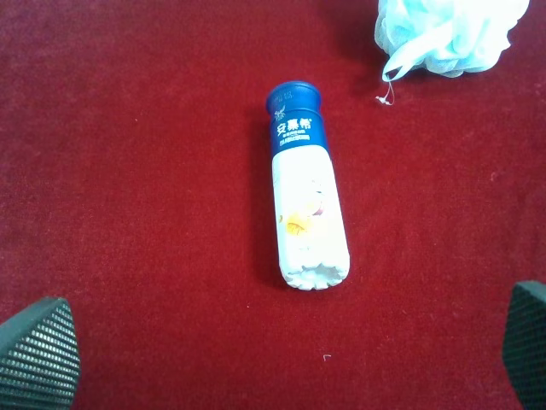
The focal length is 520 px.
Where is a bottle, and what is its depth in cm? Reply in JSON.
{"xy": [311, 241], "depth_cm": 35.6}
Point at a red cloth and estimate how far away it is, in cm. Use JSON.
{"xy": [137, 217], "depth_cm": 41.4}
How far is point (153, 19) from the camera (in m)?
0.54
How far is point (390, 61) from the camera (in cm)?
46.1
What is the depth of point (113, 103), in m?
0.48
